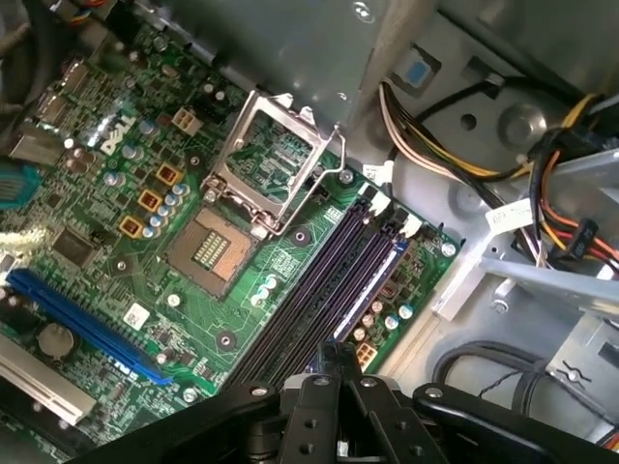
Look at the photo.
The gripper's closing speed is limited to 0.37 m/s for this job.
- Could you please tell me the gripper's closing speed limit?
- The gripper's closing speed is limited to 0.37 m/s.
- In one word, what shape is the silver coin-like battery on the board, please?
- Round
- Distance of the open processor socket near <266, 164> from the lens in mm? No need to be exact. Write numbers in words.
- two hundred twenty millimetres
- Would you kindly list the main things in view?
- Circuit board, processor socket, memory slots, cables, metal case, gripper
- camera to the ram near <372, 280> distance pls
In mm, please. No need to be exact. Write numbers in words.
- two hundred ten millimetres
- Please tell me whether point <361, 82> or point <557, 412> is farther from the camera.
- point <557, 412>
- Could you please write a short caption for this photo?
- A black gripper reaches over a green circuit board inside an open metal computer case.
